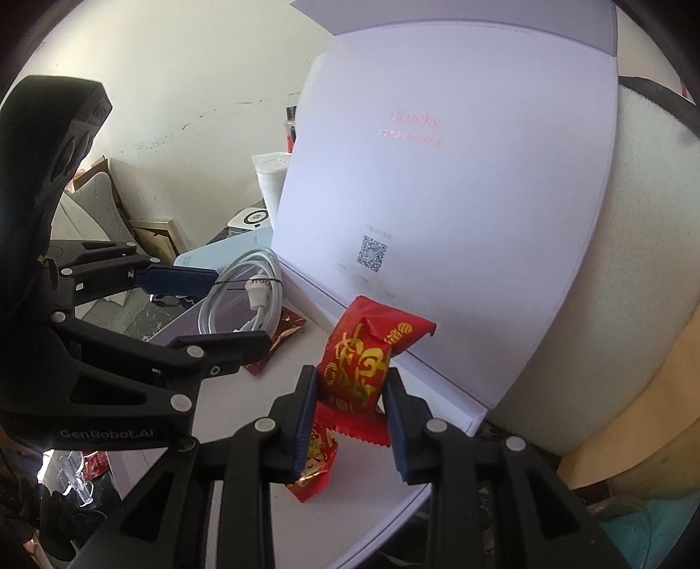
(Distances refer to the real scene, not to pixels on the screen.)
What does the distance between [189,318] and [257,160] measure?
0.21 metres

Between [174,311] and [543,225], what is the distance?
1.201 feet

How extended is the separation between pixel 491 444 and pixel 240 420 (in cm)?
18.8

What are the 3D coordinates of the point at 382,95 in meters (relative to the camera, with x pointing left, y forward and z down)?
(-0.022, 0.137, -0.135)

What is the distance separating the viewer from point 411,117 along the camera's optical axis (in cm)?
12.8

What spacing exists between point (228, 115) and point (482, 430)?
1.962 ft

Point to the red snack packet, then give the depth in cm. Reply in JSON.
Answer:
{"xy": [363, 358], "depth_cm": 11.2}

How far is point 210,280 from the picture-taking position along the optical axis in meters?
0.16

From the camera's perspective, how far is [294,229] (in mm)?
213

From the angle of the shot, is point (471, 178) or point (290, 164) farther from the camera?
point (290, 164)

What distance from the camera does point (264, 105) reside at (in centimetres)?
34.7

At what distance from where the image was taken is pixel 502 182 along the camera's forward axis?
0.11 meters

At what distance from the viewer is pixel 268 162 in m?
0.24

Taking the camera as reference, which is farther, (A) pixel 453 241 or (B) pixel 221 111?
(B) pixel 221 111

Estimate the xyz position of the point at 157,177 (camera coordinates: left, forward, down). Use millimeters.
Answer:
(564, 583, -370)

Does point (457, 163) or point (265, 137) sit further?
point (265, 137)

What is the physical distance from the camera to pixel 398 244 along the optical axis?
0.502 ft

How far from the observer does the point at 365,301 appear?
0.13 meters

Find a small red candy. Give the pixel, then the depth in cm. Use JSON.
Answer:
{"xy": [315, 468], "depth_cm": 14.0}
